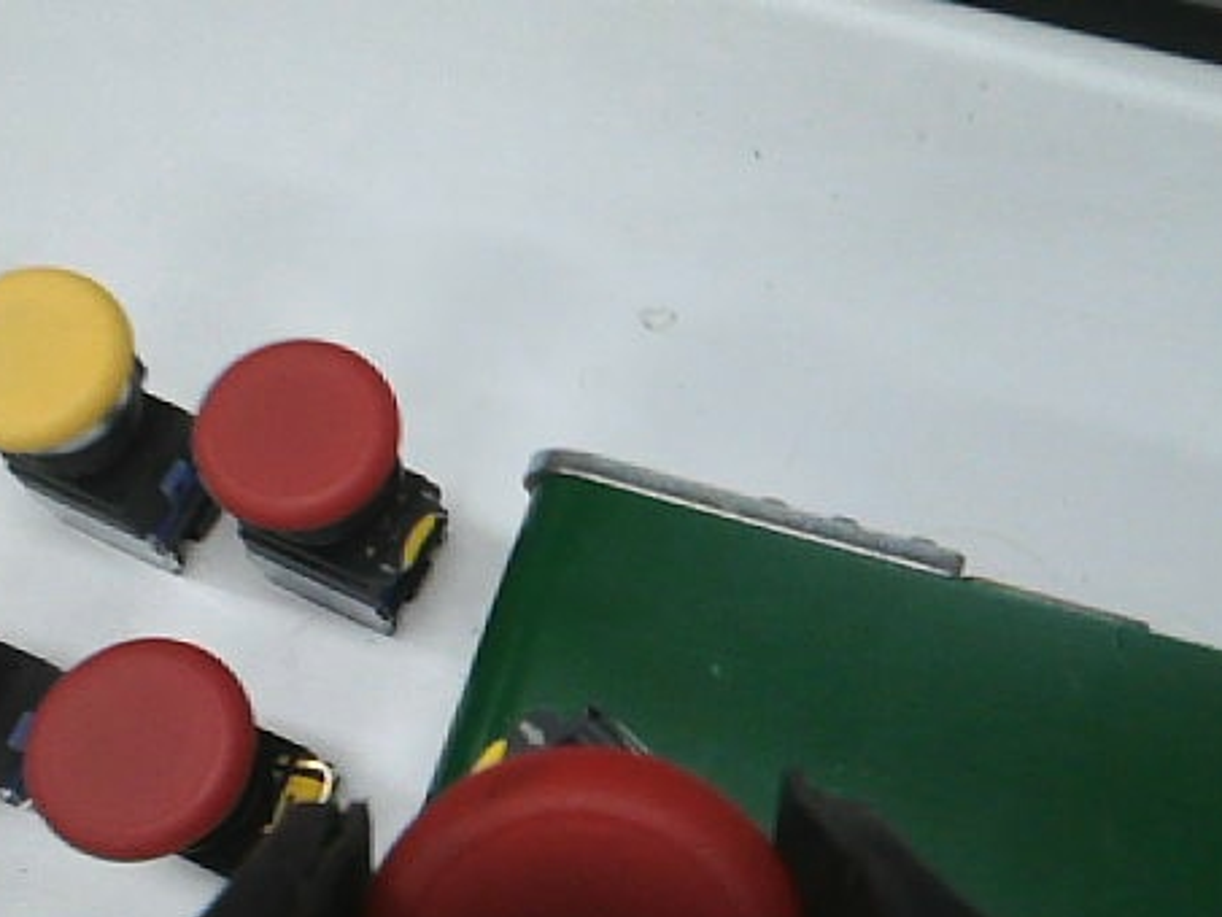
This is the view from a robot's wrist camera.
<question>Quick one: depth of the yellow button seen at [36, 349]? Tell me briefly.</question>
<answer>24.7cm or so.</answer>
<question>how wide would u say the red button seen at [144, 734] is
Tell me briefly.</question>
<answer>It measures about 3.8cm.</answer>
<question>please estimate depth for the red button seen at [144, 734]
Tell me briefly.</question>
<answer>That's 22.3cm.</answer>
